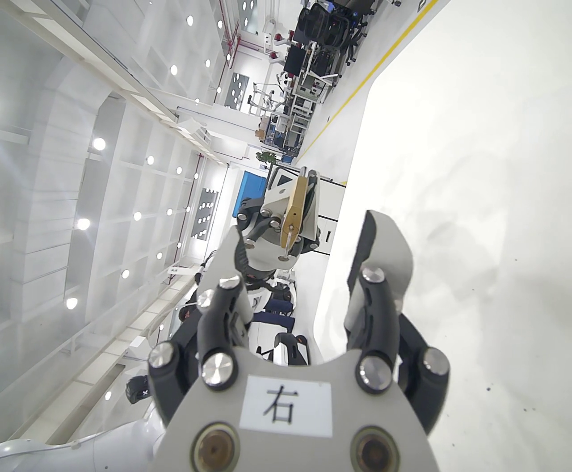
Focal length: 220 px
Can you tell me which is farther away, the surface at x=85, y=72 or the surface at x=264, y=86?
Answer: The surface at x=264, y=86.
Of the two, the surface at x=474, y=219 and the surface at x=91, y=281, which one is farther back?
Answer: The surface at x=91, y=281.
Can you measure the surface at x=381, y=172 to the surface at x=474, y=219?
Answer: About 0.19 metres.
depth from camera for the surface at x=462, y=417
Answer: About 0.15 metres.
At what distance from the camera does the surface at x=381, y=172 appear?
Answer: About 0.35 metres.
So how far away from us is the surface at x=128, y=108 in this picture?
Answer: About 3.86 metres.
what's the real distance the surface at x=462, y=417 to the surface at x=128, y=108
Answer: About 5.46 metres.
